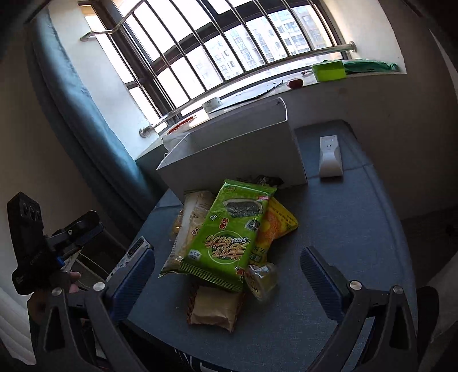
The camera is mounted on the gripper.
[request] Does the topmost green packet at 218,255 have a width larger than 5 inches? Return a boolean.
[reply] false
[request] Estimate the distance that separates the white remote at 329,150 and the topmost green packet at 218,255. [inches] Spell it out.
[reply] eleven inches
